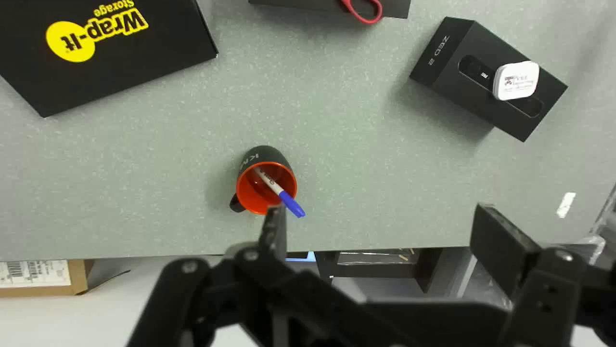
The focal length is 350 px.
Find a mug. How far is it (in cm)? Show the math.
Location: (266, 153)
Edges: (259, 214), (276, 148)
Size in pixels = sqrt((276 - 259)^2 + (214 - 148)^2) = 68 px
Physical size: about 10.4 cm
Depth = focal length * physical size / size in pixels = 350 * 10.4 / 68 = 53.5 cm
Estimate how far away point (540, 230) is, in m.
0.772
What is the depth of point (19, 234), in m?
0.577
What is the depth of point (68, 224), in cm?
58.4
